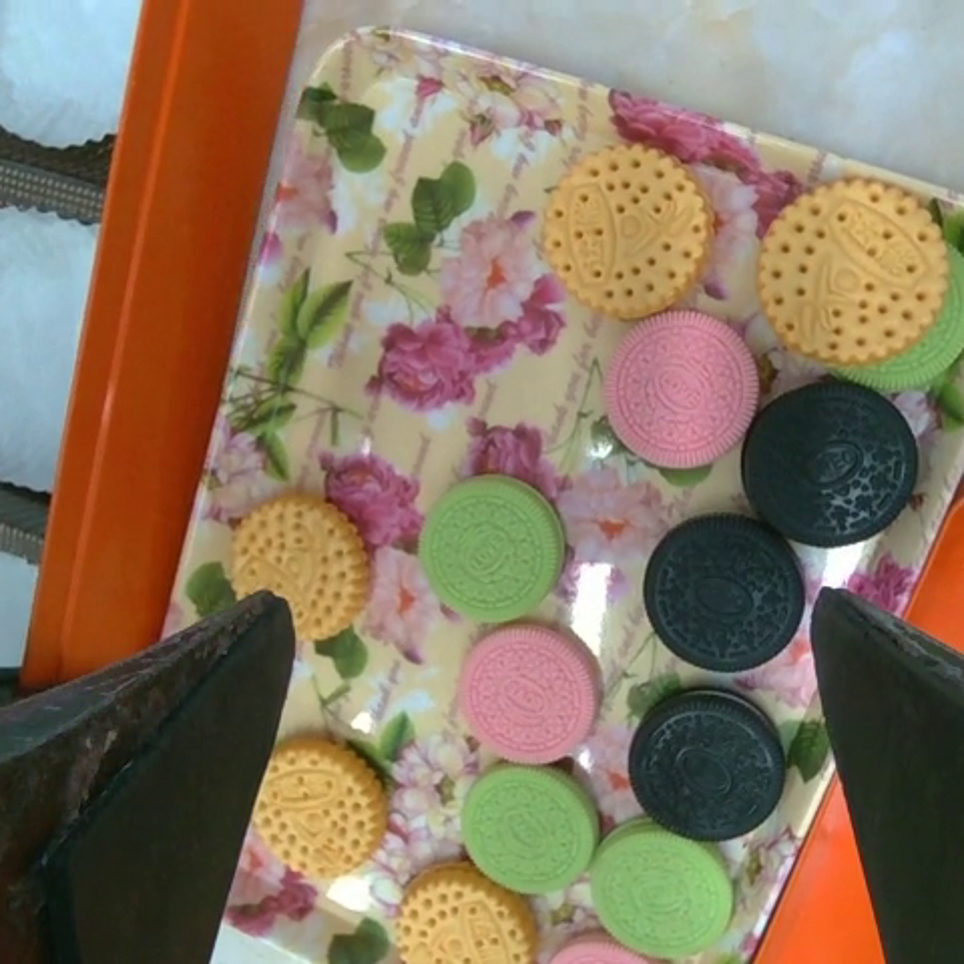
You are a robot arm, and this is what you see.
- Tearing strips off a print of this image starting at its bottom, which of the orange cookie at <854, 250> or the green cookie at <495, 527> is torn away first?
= the green cookie
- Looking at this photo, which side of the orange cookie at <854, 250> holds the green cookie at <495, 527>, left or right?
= left
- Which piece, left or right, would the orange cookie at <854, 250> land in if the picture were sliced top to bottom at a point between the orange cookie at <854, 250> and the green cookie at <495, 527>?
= right
